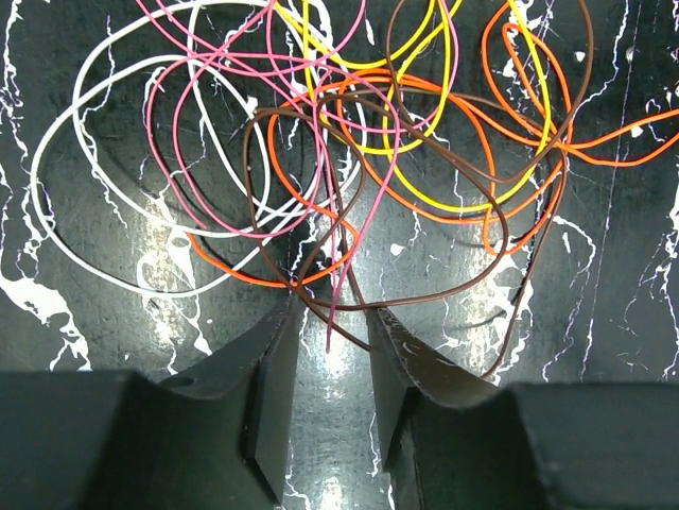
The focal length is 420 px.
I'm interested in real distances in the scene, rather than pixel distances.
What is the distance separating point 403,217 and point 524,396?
0.154m

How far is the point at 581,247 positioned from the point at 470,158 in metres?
0.078

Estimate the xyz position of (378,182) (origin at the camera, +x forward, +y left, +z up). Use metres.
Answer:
(0.186, -0.017, 0.034)

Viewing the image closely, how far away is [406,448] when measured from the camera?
0.082 m

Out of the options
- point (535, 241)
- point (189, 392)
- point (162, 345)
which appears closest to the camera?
point (189, 392)

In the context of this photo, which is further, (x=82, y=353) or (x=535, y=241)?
(x=535, y=241)

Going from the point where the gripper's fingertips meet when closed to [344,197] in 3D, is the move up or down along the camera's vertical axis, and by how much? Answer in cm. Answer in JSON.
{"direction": "up", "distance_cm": 4.7}

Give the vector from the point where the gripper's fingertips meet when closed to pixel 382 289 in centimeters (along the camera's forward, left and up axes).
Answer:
(4.8, -2.2, 0.5)

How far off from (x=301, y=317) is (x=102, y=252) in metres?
0.090

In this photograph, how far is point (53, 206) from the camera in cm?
16.7

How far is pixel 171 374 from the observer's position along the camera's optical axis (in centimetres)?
18.7

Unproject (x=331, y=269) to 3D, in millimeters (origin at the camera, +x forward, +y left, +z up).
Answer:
(191, 4, -5)

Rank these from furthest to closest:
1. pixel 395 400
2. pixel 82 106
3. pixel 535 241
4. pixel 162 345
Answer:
pixel 535 241
pixel 162 345
pixel 82 106
pixel 395 400

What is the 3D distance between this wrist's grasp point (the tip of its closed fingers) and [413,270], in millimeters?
62

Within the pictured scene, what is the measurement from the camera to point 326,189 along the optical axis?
184 mm

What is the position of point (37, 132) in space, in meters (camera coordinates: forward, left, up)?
(0.161, 0.119, 0.050)

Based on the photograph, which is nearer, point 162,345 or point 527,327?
point 162,345

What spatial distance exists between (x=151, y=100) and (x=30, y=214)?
0.067m

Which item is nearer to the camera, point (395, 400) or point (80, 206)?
point (395, 400)

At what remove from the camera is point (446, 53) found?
180 mm

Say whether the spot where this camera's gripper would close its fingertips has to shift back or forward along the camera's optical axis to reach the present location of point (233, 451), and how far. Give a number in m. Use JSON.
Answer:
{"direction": "back", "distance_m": 0.072}

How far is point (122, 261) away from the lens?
175 mm

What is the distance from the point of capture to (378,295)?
19.7cm

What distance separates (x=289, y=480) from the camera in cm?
20.8

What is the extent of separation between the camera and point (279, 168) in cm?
17.6

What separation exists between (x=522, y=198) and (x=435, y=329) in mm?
77
